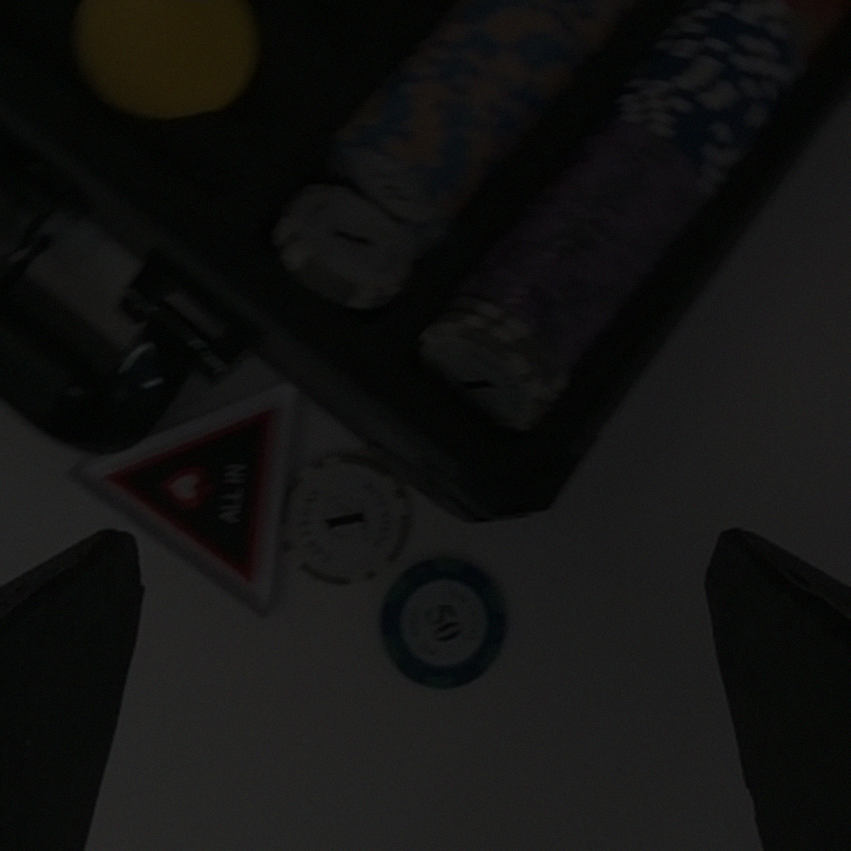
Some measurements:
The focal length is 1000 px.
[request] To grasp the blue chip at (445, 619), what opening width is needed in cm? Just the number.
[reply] 4.0
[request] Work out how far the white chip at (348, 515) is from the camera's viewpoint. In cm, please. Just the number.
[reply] 30.7
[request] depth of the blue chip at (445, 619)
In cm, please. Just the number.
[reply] 30.8
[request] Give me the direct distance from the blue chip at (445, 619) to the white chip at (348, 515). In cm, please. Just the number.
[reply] 4.4
